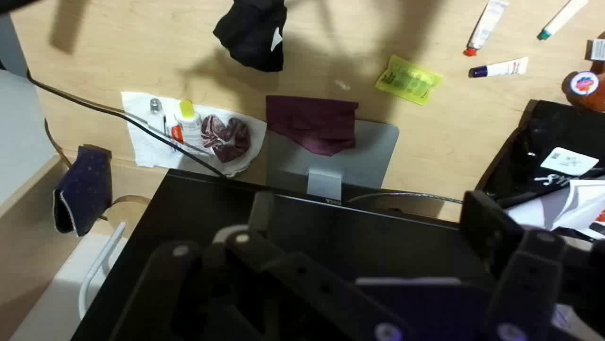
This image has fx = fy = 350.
### Out of pixel x=410, y=40 and pixel x=364, y=327, which is closer in? Tell me briefly.
Pixel x=364, y=327 is nearer.

### whats closer to the camera pixel x=453, y=227 or pixel x=36, y=268
Tell me briefly.
Pixel x=453, y=227 is closer to the camera.

### I'd like to know the distance between pixel x=410, y=40 and pixel x=203, y=131. Round it. Tell me briefly.
Roughly 41cm in a straight line.

### what's the real distance pixel x=533, y=84 to pixel x=453, y=227
Round it. Tell me briefly.
It comes to 29cm.

### Kindly provide the distance between pixel x=364, y=327 and pixel x=36, y=268. Round it. Tell me briefly.
roughly 91cm

### Are the camera and pixel x=211, y=181 separated by more than 34cm? Yes or no?
yes

### What's the depth to pixel x=533, y=84? Round it. Tell me briefly.
About 58cm.

### Camera-to-pixel x=203, y=131 range? Round it. Tell me briefly.
It's about 67cm away.

